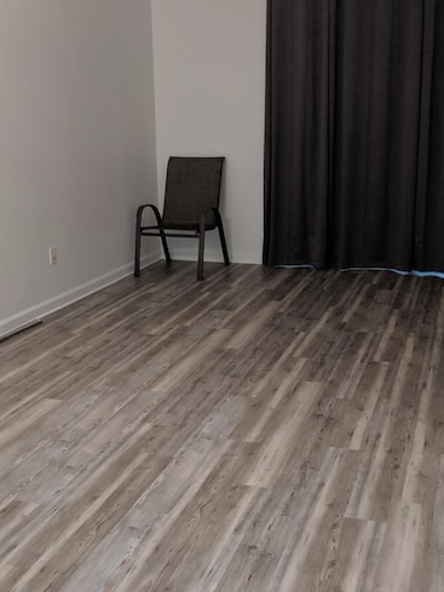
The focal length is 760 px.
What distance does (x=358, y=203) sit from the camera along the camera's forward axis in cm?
565

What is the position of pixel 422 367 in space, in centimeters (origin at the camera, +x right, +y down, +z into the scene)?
(95, 34, 363)

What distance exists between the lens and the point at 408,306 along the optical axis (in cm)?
470

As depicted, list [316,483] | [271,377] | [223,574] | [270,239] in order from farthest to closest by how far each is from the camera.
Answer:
[270,239]
[271,377]
[316,483]
[223,574]

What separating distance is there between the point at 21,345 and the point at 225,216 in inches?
98.2

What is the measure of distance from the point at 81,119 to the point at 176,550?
3482 millimetres

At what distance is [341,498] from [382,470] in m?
0.26

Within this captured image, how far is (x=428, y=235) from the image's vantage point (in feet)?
18.0

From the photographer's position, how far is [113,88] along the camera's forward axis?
17.7ft

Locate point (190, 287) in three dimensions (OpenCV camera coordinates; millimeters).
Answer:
(-220, -58, 5308)

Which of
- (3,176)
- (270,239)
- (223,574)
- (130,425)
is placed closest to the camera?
(223,574)

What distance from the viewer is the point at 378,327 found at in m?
4.30

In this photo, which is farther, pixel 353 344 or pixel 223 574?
pixel 353 344

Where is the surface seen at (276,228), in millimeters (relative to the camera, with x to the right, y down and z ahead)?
(417, -519, 5888)

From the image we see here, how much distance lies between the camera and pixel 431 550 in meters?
2.16

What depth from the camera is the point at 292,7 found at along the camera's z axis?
5.52 m

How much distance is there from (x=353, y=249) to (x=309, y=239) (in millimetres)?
345

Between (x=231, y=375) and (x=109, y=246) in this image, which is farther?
(x=109, y=246)

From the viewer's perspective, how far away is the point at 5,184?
4215mm

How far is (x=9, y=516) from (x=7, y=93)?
262 cm

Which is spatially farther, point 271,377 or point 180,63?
point 180,63

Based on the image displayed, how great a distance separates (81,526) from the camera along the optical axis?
2300 millimetres

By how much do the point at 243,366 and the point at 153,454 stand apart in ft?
3.36
